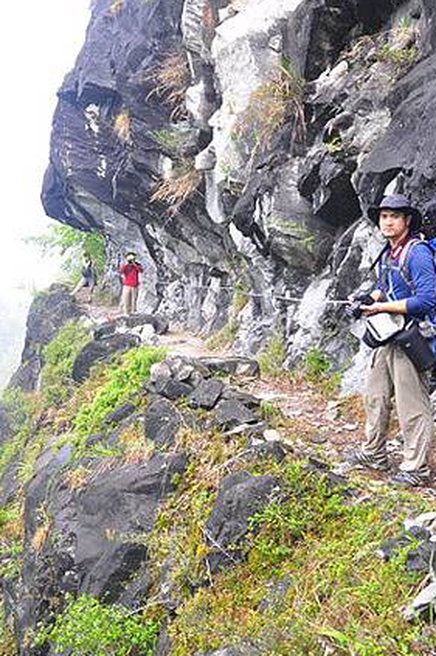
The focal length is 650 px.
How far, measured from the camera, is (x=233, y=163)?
12514 millimetres

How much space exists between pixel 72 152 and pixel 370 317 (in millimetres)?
16371

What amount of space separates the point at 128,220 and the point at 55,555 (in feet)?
48.5

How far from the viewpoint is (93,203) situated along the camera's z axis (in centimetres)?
2143

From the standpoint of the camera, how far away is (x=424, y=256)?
5.09 metres

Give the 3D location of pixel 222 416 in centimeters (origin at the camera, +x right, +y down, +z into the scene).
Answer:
(4, 90, 674)

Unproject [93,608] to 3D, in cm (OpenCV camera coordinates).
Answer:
(-108, 243, 568)

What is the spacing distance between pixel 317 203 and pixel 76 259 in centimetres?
2112

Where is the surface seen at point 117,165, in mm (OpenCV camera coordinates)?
(-2931, -4736, 18707)

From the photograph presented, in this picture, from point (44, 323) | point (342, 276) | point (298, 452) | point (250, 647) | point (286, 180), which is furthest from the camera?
point (44, 323)

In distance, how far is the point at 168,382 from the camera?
817 centimetres

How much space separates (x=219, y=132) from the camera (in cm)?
1309

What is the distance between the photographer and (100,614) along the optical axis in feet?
18.5

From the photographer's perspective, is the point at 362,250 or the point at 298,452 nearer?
the point at 298,452

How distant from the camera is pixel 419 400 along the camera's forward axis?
530cm

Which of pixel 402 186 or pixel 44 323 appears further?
pixel 44 323

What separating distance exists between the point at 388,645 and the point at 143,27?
54.5 ft

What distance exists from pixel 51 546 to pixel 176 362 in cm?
273

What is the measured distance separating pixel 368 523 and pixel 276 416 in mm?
2435

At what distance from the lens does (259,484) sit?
17.5 ft

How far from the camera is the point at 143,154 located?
1710cm

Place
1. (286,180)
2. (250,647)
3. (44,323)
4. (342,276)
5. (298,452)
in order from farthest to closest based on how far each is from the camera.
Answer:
(44,323) > (286,180) > (342,276) > (298,452) > (250,647)

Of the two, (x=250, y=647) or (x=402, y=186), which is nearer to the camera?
(x=250, y=647)
